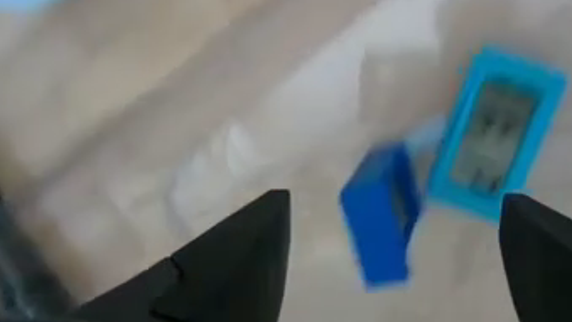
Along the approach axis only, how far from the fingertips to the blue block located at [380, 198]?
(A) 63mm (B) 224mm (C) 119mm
A
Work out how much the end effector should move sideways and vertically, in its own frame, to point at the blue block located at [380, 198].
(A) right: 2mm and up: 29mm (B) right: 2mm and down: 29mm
B
